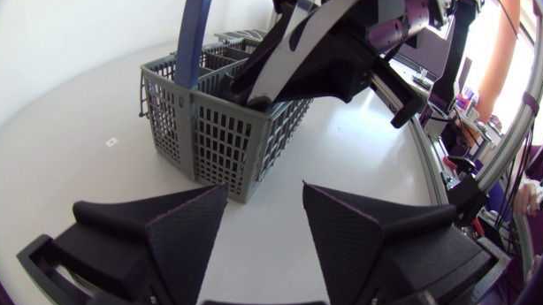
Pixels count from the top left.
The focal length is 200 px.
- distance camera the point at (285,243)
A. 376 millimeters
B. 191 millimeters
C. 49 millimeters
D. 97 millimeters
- B
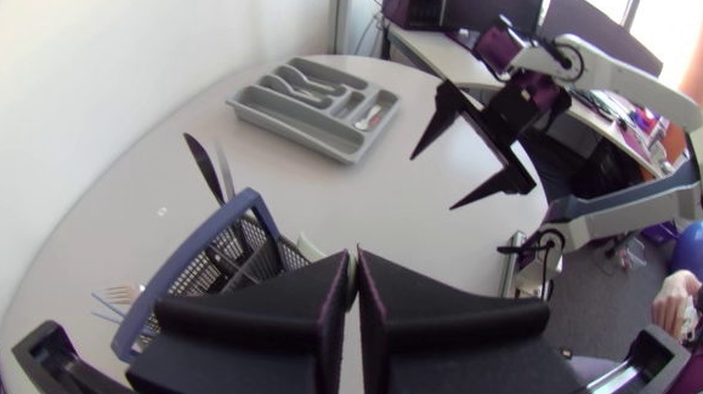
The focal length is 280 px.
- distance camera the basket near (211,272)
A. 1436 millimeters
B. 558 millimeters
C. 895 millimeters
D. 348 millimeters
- D
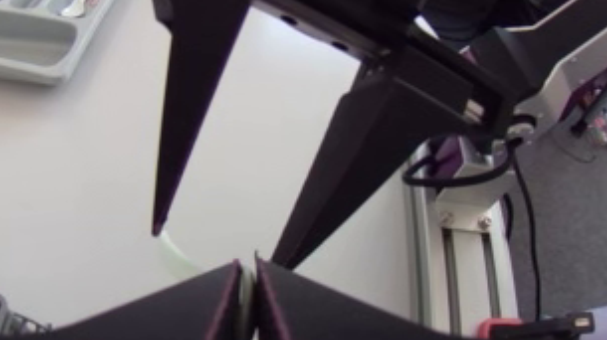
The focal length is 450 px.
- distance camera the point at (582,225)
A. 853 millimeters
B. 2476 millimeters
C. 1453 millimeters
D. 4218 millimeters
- C
